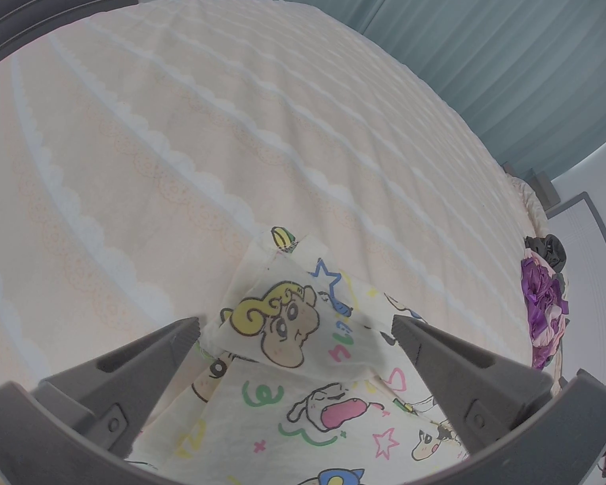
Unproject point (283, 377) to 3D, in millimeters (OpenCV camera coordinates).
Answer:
(-10, 74, 102)

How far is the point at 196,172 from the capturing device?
13.0cm

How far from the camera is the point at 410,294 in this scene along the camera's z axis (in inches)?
6.71

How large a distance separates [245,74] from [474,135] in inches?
43.37

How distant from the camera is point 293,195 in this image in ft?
0.517

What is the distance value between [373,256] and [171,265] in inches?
5.78

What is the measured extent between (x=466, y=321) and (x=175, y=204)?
12.12 inches

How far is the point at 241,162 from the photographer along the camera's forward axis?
149 mm

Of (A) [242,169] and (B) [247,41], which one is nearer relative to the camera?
(A) [242,169]

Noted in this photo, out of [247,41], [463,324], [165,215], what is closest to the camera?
[165,215]

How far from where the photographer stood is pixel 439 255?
0.709 ft

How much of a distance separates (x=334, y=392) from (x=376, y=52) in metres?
0.967

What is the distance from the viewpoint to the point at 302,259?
133 millimetres

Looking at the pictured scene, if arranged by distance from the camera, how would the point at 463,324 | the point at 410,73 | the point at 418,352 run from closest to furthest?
the point at 418,352, the point at 463,324, the point at 410,73

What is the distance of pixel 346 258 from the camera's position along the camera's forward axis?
0.154m

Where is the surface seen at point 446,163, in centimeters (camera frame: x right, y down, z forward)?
(30.1, -15.6, 35.6)

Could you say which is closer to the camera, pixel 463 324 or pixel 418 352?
pixel 418 352

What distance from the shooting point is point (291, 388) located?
10.1 cm

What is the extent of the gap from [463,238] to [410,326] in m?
0.269

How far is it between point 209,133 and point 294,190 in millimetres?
86

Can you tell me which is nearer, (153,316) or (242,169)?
(153,316)

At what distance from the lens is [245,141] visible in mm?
158

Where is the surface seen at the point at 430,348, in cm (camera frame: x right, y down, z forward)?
(4.9, 4.2, 6.8)
